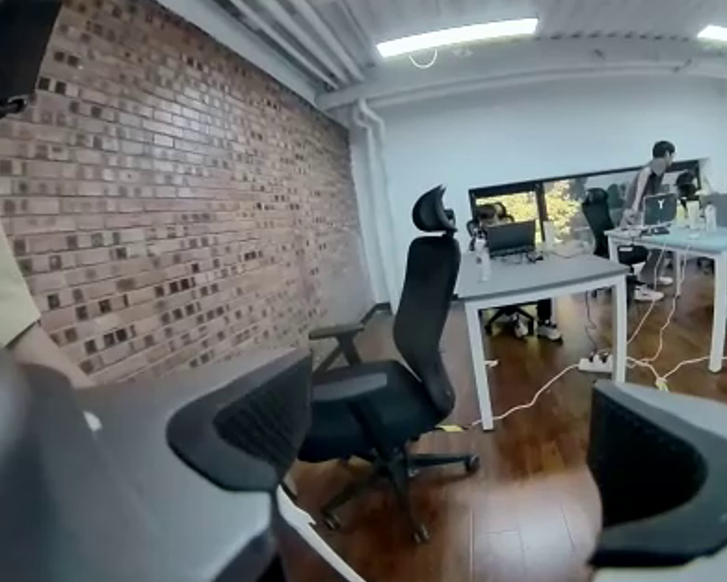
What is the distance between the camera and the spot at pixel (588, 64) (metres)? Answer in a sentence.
From the look of it, the spot at pixel (588, 64) is 1.47 m from the camera.

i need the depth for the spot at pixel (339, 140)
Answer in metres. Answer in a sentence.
The depth of the spot at pixel (339, 140) is 2.95 m.

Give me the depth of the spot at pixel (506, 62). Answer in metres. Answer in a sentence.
The distance from the camera to the spot at pixel (506, 62) is 1.77 m.

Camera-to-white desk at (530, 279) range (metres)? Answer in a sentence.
The range from the camera to the white desk at (530, 279) is 1.12 m.

